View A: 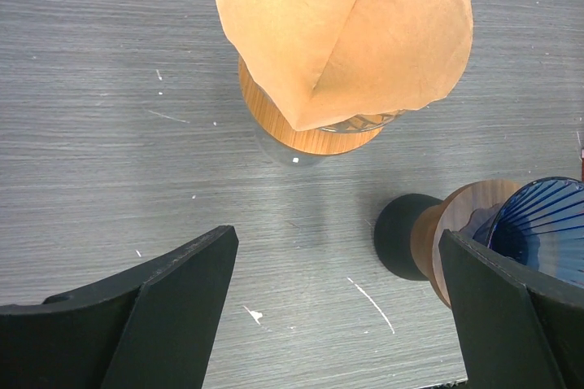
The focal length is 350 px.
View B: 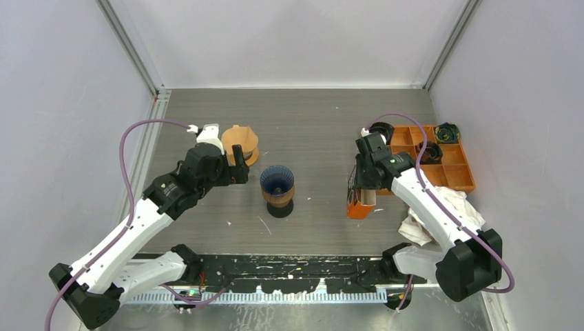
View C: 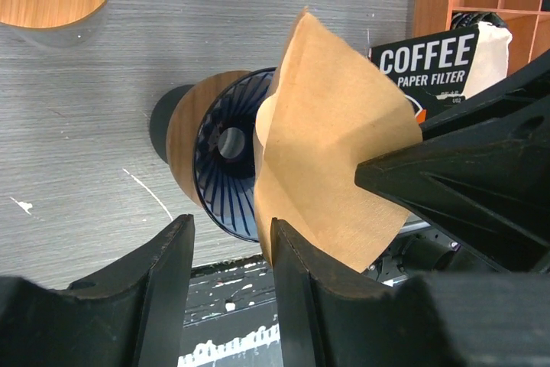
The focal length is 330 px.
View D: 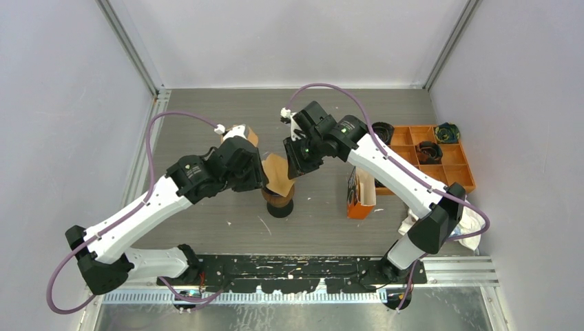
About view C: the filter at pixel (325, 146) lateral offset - 2 in to the right
